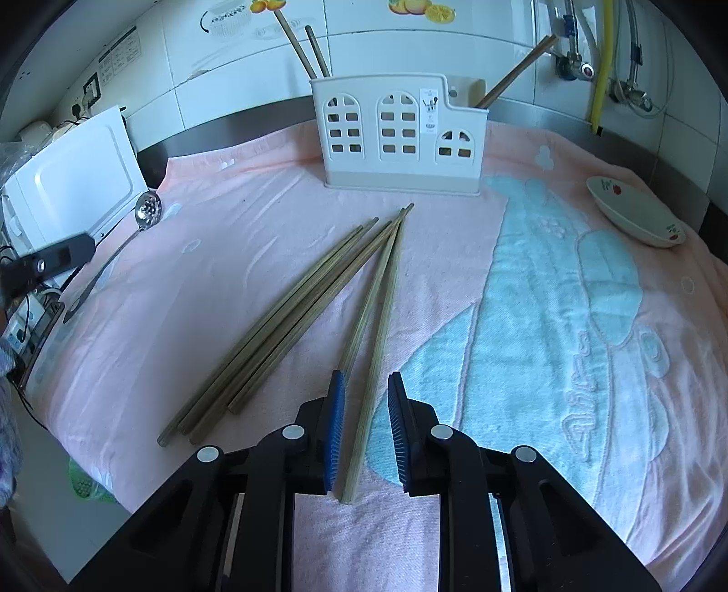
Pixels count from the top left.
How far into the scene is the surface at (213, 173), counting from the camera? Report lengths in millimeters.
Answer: roughly 424 millimeters
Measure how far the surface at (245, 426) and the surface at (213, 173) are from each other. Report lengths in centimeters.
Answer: roughly 47.9 centimeters
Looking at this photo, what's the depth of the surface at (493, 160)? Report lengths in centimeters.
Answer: roughly 36.1 centimeters
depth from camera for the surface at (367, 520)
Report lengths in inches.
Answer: roughly 4.0 inches
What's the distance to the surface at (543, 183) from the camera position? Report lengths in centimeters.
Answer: roughly 33.0 centimeters
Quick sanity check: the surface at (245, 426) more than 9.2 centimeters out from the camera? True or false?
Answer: true
